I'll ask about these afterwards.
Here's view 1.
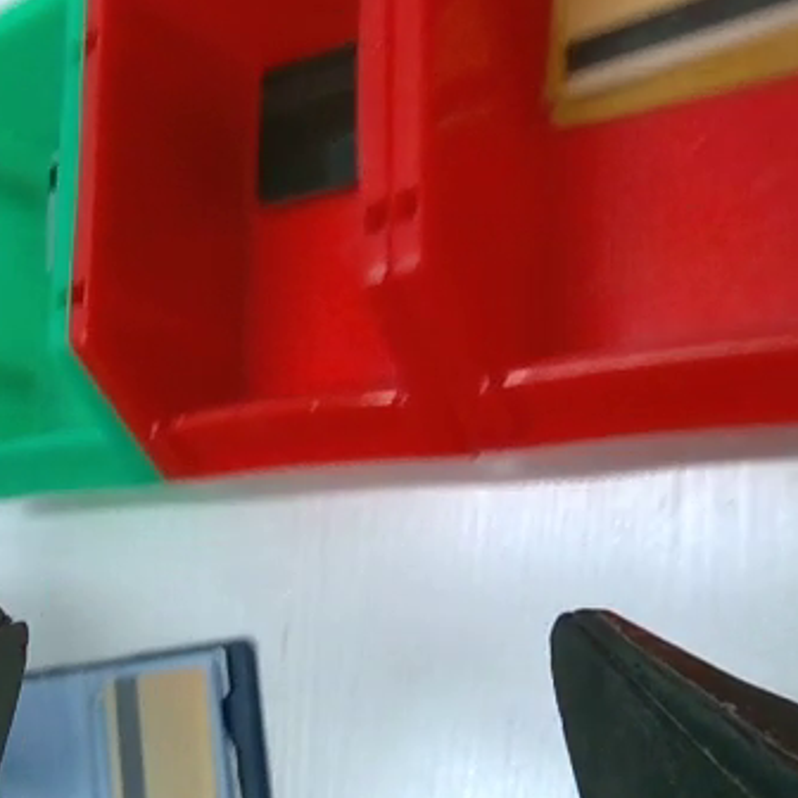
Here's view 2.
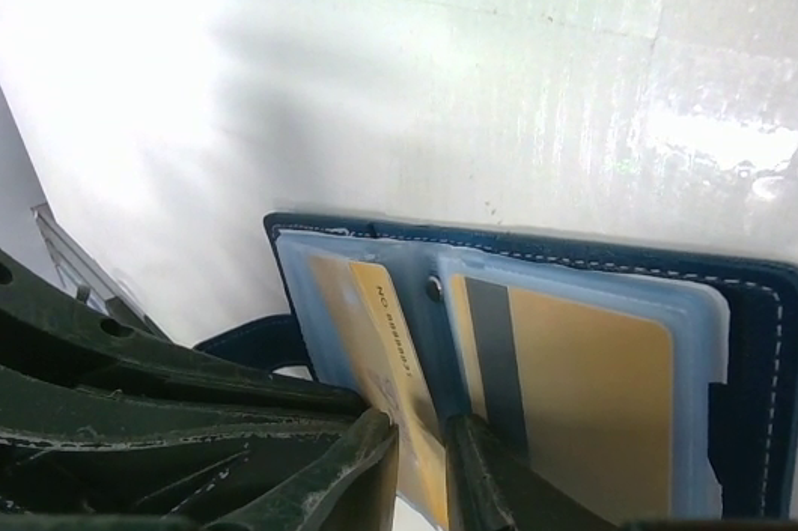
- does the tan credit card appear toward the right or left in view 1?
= left
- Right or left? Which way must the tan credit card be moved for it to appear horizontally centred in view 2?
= left
